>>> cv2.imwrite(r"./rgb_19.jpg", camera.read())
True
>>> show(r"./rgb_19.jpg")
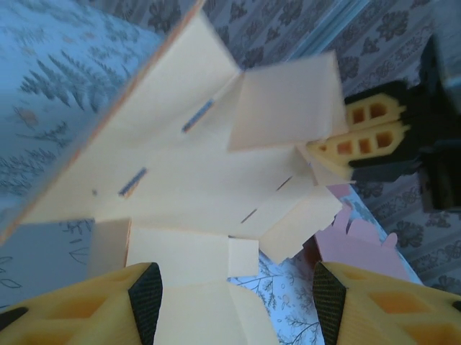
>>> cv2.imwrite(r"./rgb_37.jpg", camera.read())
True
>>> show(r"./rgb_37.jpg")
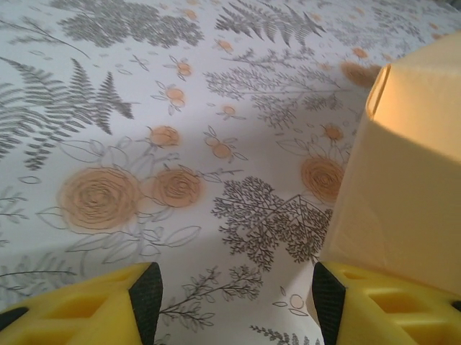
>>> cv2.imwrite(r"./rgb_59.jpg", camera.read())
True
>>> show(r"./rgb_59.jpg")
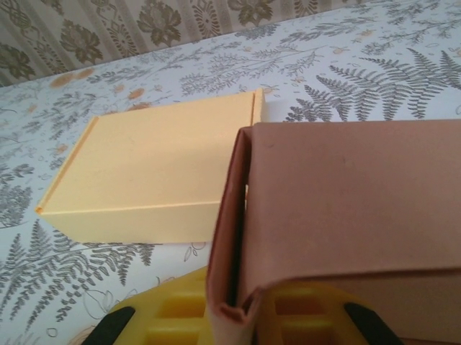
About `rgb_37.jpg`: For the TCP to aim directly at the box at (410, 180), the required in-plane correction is 45 millimeters to the right and 38 millimeters up.
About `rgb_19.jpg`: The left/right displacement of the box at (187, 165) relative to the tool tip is 26 millimeters to the left.
